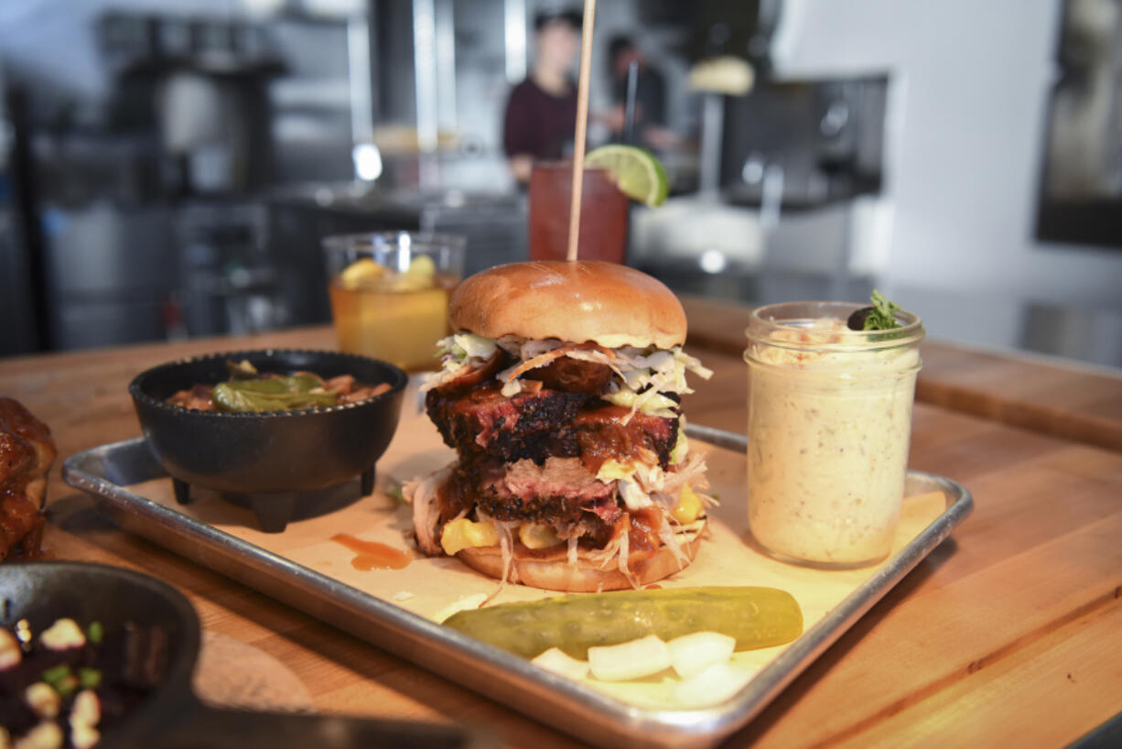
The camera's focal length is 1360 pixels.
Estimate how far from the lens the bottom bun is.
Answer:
53.7 centimetres
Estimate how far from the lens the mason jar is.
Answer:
53.3 centimetres
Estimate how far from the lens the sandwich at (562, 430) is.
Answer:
55.7 centimetres
